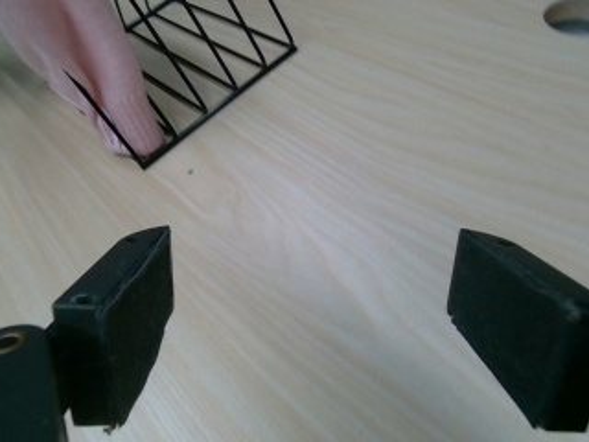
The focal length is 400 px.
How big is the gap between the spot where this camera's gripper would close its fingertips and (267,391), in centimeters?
10.6

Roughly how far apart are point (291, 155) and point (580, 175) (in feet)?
0.54

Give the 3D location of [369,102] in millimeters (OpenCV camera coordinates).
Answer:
(52, -83, 282)

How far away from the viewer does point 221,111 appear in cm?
30.5

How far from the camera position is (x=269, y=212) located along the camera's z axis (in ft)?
0.80

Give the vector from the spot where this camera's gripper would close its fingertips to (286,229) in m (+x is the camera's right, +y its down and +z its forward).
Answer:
(-0.007, -0.002, 0.122)

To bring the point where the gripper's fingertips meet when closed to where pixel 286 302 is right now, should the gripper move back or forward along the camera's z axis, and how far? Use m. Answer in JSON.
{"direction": "forward", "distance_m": 0.097}

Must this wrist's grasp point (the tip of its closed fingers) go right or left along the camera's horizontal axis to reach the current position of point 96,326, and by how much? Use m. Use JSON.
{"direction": "left", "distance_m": 0.034}

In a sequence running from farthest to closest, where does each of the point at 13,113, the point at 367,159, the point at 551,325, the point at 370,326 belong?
the point at 13,113, the point at 367,159, the point at 370,326, the point at 551,325

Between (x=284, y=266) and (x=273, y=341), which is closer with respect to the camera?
(x=273, y=341)

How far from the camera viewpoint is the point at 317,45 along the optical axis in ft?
1.08

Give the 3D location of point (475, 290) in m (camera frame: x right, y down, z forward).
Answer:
(0.040, 0.015, 0.092)

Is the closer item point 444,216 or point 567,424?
point 567,424

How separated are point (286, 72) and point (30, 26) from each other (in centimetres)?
17.4

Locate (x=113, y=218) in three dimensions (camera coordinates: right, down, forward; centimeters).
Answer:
(-12.3, -0.2, 26.4)

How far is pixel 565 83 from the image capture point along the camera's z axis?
0.26m

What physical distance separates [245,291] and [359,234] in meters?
0.07

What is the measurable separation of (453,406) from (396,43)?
0.26 meters

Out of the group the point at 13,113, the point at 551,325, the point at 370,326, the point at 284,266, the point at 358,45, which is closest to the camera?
the point at 551,325

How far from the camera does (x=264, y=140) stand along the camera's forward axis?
0.914ft

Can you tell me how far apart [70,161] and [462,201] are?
28.3 cm

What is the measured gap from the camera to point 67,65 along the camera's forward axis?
240 millimetres

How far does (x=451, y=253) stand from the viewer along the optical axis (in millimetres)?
210

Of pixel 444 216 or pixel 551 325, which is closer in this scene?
pixel 551 325

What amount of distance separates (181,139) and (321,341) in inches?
7.16

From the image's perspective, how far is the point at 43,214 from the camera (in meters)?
0.28

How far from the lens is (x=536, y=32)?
0.960 ft
